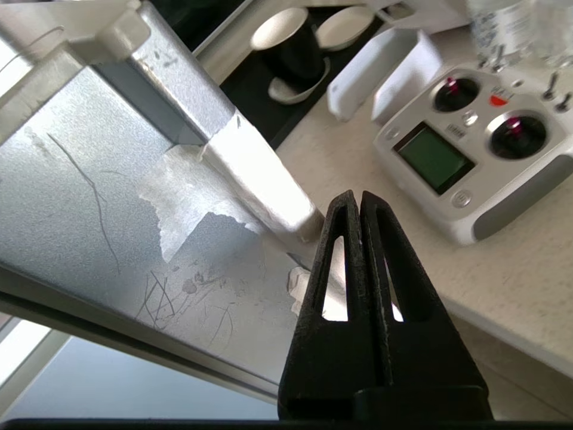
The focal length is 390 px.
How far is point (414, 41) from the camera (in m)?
0.536
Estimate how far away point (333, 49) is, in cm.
66.0
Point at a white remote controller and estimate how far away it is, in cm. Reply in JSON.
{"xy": [484, 142], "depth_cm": 37.3}
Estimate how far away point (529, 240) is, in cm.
35.7
